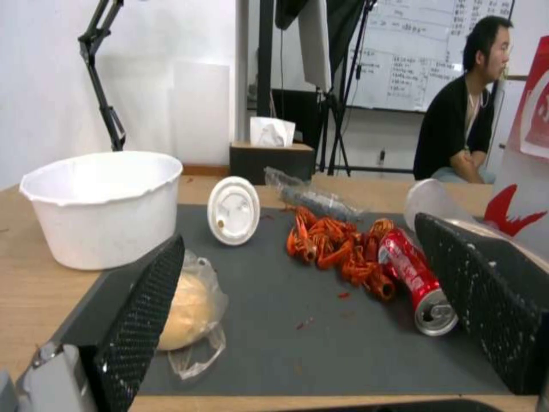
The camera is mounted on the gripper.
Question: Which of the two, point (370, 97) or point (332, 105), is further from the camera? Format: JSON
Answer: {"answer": "point (370, 97)"}

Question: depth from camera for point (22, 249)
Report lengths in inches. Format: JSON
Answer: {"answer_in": 17.5}

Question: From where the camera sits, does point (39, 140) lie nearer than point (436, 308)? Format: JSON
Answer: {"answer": false}

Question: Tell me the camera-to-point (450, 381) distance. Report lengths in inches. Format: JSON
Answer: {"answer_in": 11.4}

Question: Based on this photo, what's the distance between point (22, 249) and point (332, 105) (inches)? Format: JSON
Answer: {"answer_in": 76.1}

